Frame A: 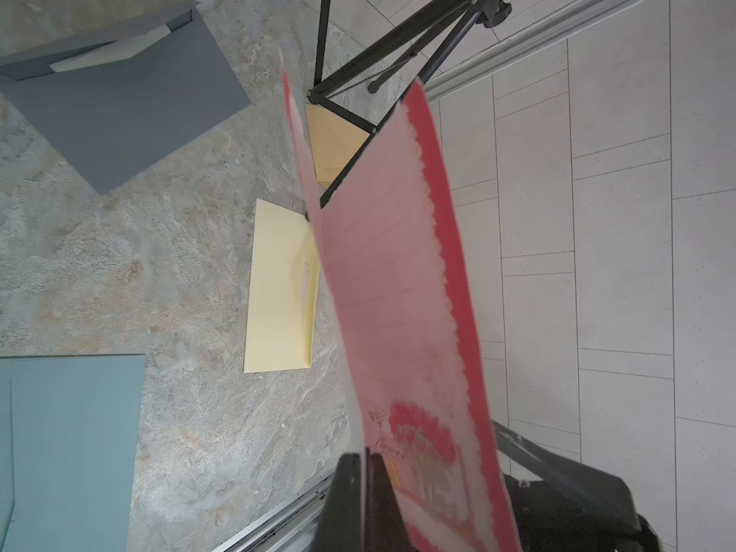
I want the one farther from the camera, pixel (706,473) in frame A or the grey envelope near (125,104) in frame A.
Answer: Pixel (706,473) in frame A
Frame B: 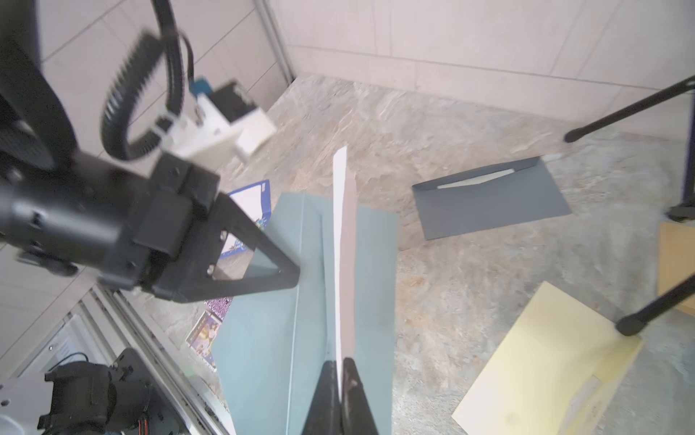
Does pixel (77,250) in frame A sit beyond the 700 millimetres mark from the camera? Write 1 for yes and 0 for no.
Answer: 0
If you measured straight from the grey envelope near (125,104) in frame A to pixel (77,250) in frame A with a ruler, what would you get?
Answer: 145 millimetres
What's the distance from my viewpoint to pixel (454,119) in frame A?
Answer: 715 millimetres
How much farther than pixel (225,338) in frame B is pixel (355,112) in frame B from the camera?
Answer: 436 millimetres
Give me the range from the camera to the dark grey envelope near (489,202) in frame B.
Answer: 423 millimetres
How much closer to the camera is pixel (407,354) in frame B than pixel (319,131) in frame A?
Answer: 151 millimetres
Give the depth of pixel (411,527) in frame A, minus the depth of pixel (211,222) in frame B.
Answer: -44 millimetres
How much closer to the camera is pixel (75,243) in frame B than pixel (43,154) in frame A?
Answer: 139 millimetres
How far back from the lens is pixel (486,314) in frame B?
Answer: 352 millimetres
